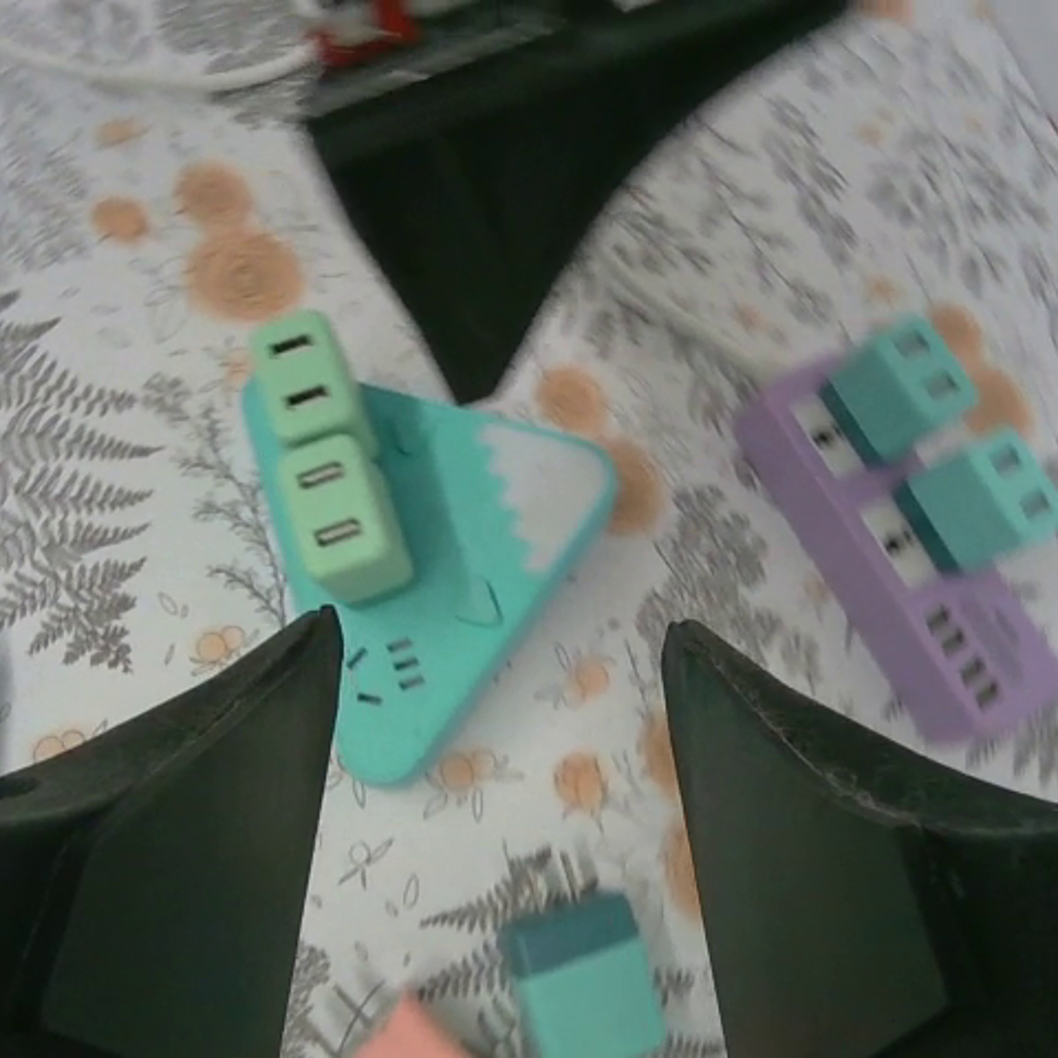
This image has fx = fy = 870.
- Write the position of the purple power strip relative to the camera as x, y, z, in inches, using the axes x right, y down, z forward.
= (6.5, 1.7, 12.7)
